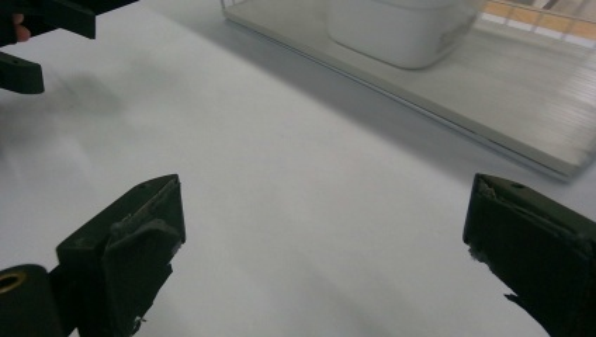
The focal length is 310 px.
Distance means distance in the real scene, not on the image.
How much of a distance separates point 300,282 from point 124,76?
294 millimetres

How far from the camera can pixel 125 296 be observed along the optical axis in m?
0.063

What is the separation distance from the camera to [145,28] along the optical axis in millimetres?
399

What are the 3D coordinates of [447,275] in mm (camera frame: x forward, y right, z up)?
(171, 85, -61)

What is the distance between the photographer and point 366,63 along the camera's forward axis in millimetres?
281

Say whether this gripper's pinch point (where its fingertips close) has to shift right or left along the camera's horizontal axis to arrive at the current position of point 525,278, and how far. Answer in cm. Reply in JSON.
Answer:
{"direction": "right", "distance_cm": 4.5}

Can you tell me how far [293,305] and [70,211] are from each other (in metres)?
0.175

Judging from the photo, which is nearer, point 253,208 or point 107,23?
point 253,208

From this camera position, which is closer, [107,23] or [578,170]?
[578,170]

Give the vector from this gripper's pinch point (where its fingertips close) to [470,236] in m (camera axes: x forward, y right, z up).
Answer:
(-0.024, 0.042, -0.013)

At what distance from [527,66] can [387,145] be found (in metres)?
0.147

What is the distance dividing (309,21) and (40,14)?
0.815 feet

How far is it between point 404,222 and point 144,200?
16.2cm

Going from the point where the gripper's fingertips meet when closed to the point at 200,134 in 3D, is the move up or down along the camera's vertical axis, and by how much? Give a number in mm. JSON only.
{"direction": "up", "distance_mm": 36}

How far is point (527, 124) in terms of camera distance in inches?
8.47

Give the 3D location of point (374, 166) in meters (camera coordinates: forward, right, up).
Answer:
(0.225, 0.057, 0.001)

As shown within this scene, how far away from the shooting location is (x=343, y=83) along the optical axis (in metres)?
0.292

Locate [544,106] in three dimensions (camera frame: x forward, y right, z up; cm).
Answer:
(22.7, 18.5, 4.7)

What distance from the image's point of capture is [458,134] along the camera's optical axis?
0.769 ft

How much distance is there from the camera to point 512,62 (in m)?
0.266

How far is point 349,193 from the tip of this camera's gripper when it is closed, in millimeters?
104

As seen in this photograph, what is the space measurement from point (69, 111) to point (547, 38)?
46.3 centimetres

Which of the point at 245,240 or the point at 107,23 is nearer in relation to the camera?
the point at 245,240

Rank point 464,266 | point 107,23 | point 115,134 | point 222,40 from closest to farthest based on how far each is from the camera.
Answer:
point 464,266
point 115,134
point 222,40
point 107,23

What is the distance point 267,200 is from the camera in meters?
0.214

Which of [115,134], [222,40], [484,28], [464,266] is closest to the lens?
[464,266]

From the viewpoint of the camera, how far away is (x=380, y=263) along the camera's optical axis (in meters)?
0.179
